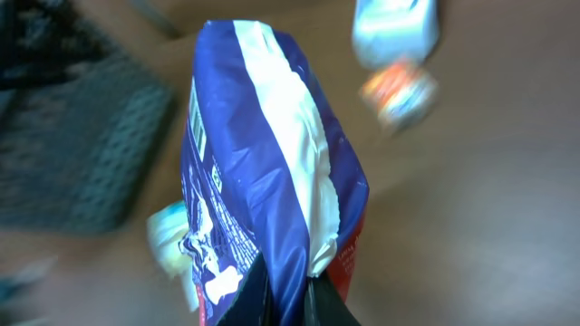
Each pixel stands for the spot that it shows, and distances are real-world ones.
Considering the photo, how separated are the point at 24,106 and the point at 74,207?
0.182 metres

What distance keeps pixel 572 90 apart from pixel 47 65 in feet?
2.222

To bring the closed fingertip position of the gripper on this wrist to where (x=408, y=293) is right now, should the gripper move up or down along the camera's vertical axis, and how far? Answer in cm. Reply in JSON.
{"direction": "down", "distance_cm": 9.2}

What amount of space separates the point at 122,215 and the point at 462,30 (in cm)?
66.4

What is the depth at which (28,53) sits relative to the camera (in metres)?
0.434

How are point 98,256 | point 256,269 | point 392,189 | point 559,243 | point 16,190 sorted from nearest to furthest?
1. point 256,269
2. point 559,243
3. point 392,189
4. point 16,190
5. point 98,256

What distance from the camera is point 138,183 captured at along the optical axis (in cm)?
61.8

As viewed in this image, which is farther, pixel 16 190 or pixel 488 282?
pixel 16 190

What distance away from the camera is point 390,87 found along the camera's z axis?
0.354 meters

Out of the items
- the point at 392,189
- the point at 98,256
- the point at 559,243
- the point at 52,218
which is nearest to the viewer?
the point at 559,243

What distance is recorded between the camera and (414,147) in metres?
0.337

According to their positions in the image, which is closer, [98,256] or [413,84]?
[413,84]

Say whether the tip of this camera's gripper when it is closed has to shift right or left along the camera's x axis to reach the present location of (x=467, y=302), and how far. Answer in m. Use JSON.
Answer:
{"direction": "right", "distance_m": 0.157}

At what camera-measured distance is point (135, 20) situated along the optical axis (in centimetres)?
93.7

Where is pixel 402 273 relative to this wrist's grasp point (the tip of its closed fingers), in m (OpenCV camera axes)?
(0.115, 0.076, 0.195)

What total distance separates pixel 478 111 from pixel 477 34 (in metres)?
0.110

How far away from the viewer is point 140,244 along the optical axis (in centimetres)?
54.7

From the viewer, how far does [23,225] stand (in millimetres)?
469

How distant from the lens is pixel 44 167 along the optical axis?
0.472m

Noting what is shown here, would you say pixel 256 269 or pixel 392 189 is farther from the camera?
pixel 392 189

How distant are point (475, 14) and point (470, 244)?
287 mm

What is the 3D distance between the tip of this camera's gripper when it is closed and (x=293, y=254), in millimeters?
32

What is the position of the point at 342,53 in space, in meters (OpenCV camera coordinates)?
(0.087, -0.171, 0.465)

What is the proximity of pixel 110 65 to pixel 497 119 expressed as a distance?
60.8cm

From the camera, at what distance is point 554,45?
30.2 centimetres

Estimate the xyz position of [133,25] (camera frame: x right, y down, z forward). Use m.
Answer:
(-0.495, -0.437, 0.938)

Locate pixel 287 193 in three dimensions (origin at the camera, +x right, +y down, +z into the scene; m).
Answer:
(0.000, 0.007, 0.069)
